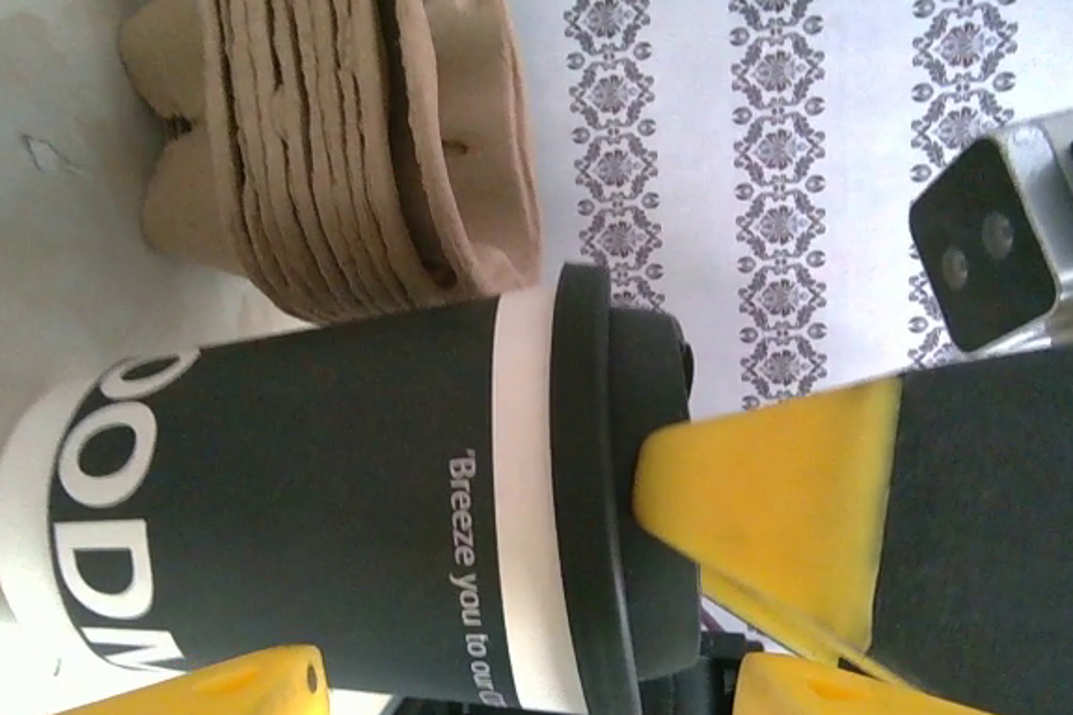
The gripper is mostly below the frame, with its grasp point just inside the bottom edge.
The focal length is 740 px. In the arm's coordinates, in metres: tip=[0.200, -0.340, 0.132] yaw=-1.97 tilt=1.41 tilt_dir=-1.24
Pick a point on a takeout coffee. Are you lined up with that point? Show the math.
Takeout coffee: at (353, 505)
Where the gripper would land if lowered straight down: (532, 685)
Error right in the picture ≈ 0.010 m, after correcting for the viewing angle (in raw pixels, the point is left of the landing spot)
Error up in the picture ≈ 0.026 m
Picture right, in the arm's axes = (cos(yaw), sin(yaw)) = (cos(-1.97), sin(-1.97)) = (-0.389, -0.921)
Picture up, in the arm's axes = (-sin(yaw), cos(yaw)) = (0.921, -0.389)
Move = error right × picture right + error up × picture up = 0.010 × (-0.389, -0.921) + 0.026 × (0.921, -0.389) = (0.020, -0.019) m
Goal = tip + move = (0.200, -0.340) + (0.020, -0.019) = (0.220, -0.359) m
Distance to move = √(0.020² + (-0.019)²) = 0.028 m
Lined up (within 0.02 m)? 0.028 ≥ 0.02, so no
